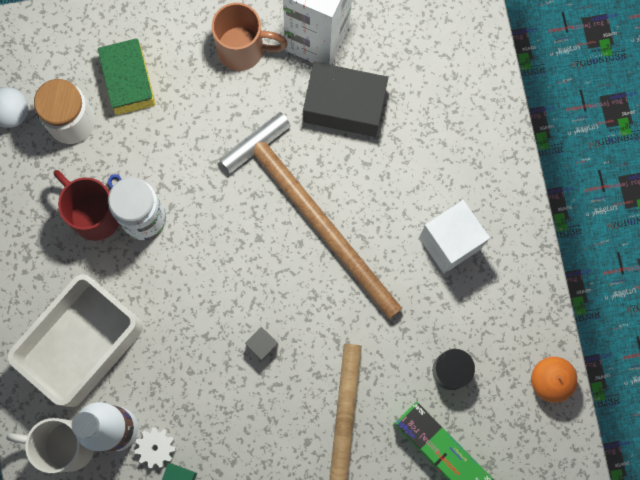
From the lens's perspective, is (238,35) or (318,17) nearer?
(318,17)

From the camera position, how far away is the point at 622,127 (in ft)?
7.766

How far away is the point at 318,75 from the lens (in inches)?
64.09

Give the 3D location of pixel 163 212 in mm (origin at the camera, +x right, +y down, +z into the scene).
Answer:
(-216, -38, 1614)

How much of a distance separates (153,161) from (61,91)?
0.167 metres

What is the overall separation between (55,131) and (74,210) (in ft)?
0.386

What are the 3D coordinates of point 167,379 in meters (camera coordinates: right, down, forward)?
(-0.210, 0.192, 1.611)

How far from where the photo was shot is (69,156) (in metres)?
1.666

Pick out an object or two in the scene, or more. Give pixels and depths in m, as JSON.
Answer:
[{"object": "bottle", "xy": [105, 427], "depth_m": 1.423}]

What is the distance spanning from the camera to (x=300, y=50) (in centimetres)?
166.4

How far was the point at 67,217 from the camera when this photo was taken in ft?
5.258

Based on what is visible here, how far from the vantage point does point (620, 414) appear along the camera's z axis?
2.264m

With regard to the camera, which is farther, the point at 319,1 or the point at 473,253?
the point at 473,253

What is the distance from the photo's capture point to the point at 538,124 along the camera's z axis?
2.366 m

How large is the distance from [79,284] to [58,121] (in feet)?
0.725

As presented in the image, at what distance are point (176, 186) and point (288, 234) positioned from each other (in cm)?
17.3

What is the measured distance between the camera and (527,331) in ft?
5.340

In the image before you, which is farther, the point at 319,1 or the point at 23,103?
the point at 23,103
